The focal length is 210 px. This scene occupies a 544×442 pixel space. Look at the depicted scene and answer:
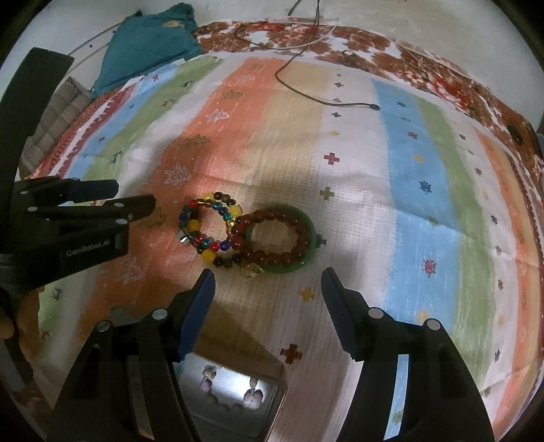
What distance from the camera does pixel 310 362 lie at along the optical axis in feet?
0.502

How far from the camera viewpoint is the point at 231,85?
347 mm

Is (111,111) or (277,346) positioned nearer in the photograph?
(277,346)

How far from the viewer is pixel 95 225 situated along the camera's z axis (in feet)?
0.244

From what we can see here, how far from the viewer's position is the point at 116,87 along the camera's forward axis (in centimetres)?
41.6

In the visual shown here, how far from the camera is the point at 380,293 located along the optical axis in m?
0.177

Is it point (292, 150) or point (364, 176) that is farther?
point (292, 150)

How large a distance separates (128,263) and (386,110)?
0.471 m

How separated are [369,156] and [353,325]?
24.9 cm

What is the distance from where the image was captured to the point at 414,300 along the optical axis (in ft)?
0.561

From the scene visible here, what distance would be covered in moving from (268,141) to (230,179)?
0.080 meters

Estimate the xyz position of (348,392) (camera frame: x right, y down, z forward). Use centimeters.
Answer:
(7.0, 15.5, 13.3)

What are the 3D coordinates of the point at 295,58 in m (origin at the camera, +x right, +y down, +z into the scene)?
(0.063, -0.416, 0.410)

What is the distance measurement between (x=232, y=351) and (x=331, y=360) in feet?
0.296

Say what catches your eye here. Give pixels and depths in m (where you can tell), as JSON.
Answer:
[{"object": "striped cloth", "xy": [401, 163], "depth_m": 0.249}, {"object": "dark red beaded bracelet", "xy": [272, 255]}, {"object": "multicolored beaded bracelet", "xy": [207, 231]}, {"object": "small pale yellow charm", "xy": [252, 270], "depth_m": 0.191}, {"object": "teal fabric", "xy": [150, 44]}, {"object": "shiny metal tin", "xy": [269, 418]}]

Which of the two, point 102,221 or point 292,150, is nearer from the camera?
point 102,221

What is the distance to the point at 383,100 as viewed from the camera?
1.074 feet

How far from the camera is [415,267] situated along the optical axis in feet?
0.607
